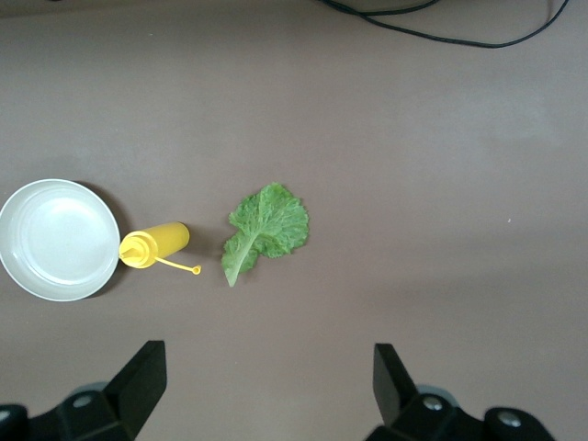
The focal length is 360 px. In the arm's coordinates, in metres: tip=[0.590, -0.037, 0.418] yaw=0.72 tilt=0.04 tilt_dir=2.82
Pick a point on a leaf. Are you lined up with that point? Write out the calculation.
Leaf: at (270, 218)
Going straight down, the gripper lands at: (293, 239)
Offset right in the picture ≈ -0.036 m
Offset up in the picture ≈ 0.035 m
Picture right, in the arm's axes = (cos(yaw), sin(yaw)) = (cos(0.72), sin(0.72)) = (0.752, 0.659)
Picture up, in the arm's axes = (-sin(yaw), cos(yaw)) = (-0.659, 0.752)
Move = offset right × picture right + offset up × picture up = -0.036 × (0.752, 0.659) + 0.035 × (-0.659, 0.752) = (-0.050, 0.003) m
Target = tip + move = (0.590, -0.037) + (-0.050, 0.003) = (0.540, -0.034) m
Distance to move = √((-0.050)² + 0.003²) = 0.050 m
Lined up (within 0.02 m)? 0.050 ≥ 0.02, so no
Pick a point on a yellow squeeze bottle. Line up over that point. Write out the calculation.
Yellow squeeze bottle: at (145, 247)
Going straight down, the gripper lands at: (293, 239)
Offset right in the picture ≈ -0.178 m
Offset up in the picture ≈ 0.009 m (measured parallel to the ground, though from here the point appears below the landing spot)
Picture right, in the arm's axes = (cos(yaw), sin(yaw)) = (cos(0.72), sin(0.72)) = (0.752, 0.659)
Picture up, in the arm's axes = (-sin(yaw), cos(yaw)) = (-0.659, 0.752)
Move = offset right × picture right + offset up × picture up = -0.178 × (0.752, 0.659) + 0.009 × (-0.659, 0.752) = (-0.140, -0.111) m
Target = tip + move = (0.590, -0.037) + (-0.140, -0.111) = (0.450, -0.148) m
Distance to move = √((-0.140)² + (-0.111)²) = 0.179 m
Lined up to begin with (within 0.02 m)? 0.179 ≥ 0.02, so no
